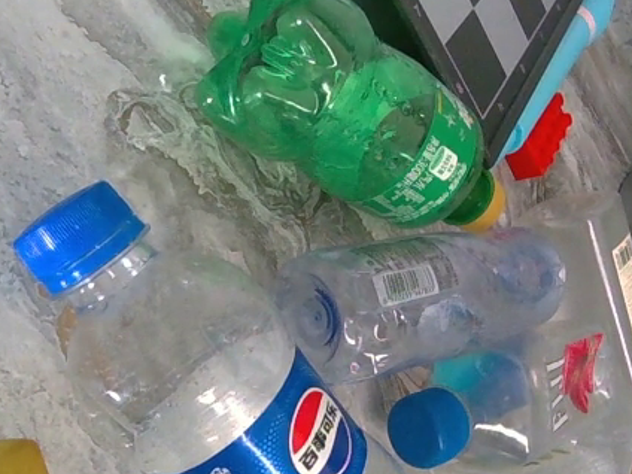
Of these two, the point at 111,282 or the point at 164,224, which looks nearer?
the point at 111,282

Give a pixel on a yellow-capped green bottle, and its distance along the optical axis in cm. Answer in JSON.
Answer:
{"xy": [351, 115], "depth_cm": 19.2}

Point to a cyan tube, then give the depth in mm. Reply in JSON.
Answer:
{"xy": [574, 40], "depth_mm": 388}

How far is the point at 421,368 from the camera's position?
0.289 meters

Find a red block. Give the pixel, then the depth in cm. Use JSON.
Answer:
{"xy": [543, 137], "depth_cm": 37.2}

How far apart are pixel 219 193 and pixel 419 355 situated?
0.097m

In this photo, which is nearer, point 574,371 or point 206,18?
point 206,18

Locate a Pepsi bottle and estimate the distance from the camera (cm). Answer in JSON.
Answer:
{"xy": [218, 400], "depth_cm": 15.0}

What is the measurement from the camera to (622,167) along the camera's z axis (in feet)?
1.712

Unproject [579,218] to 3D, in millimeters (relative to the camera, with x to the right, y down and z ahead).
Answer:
(153, -11, 336)

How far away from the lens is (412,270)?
0.690 ft

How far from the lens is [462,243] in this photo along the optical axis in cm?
24.8

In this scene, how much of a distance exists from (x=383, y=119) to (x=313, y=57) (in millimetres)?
35

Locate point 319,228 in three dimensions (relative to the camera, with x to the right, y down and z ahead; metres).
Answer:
(0.002, -0.003, 0.255)

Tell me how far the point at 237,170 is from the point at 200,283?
0.079 metres

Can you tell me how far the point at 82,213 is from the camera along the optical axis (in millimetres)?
146

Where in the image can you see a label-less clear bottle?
(418, 301)

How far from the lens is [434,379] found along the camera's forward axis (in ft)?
0.935

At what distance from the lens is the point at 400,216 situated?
0.238 metres

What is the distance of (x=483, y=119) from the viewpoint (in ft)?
0.920

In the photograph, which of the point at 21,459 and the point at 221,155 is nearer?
the point at 21,459

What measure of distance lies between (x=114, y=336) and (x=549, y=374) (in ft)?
0.662
